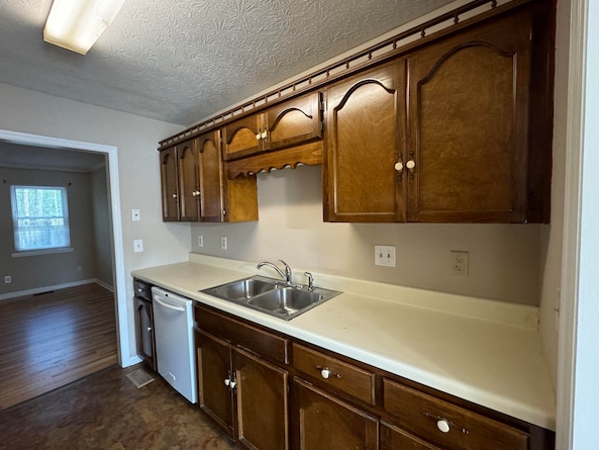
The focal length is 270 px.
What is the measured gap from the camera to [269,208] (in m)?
2.11

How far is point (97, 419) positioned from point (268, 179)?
6.82 ft

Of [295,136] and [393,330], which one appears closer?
[393,330]

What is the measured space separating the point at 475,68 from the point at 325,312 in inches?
46.1

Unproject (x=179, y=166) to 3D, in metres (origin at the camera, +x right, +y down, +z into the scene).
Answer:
(-1.09, -0.53, 2.41)

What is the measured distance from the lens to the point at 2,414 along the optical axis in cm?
186

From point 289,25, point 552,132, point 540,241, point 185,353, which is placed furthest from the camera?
point 185,353

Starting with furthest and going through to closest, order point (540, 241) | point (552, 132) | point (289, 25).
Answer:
point (289, 25) > point (540, 241) > point (552, 132)

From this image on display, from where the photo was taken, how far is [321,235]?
5.88 ft

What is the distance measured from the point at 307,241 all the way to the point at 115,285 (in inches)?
73.5

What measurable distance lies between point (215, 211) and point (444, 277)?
5.23 ft

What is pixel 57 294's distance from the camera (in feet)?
15.4

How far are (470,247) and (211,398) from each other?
175cm

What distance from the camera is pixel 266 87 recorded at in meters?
2.05

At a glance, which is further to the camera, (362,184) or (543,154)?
(362,184)

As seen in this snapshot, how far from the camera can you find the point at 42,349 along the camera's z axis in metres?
2.77

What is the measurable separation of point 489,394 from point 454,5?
1587mm

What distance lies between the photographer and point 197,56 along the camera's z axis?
158 centimetres

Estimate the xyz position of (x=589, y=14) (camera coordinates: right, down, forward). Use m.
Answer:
(0.52, -0.38, 0.49)

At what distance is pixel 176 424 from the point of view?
5.81 feet

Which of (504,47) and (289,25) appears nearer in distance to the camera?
(504,47)

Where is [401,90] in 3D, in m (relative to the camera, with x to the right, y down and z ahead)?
(0.42, -0.55, 1.10)

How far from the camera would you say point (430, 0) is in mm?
1242
